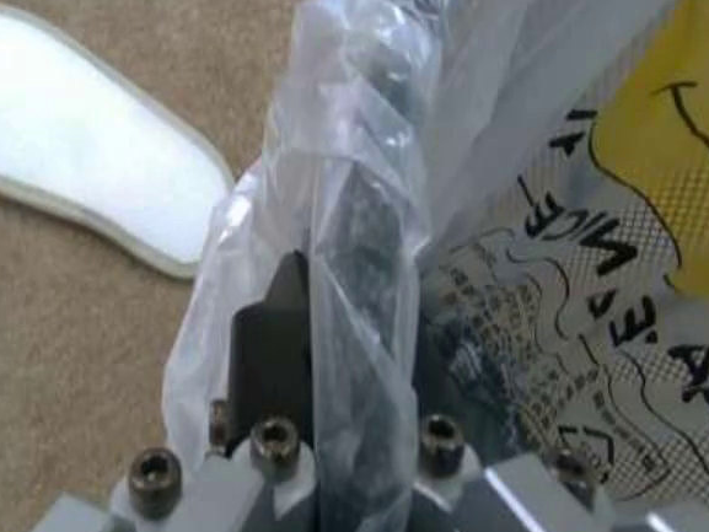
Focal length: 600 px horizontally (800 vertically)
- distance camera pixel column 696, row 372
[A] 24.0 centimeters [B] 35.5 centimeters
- A
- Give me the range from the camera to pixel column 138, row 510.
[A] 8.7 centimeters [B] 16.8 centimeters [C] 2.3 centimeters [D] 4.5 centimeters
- A
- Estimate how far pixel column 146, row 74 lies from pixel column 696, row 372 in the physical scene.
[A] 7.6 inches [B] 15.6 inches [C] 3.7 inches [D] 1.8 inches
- B
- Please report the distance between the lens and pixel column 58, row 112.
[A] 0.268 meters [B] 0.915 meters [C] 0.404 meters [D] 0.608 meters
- C
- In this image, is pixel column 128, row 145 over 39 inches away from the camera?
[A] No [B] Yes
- A
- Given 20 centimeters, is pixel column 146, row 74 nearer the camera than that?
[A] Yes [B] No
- B
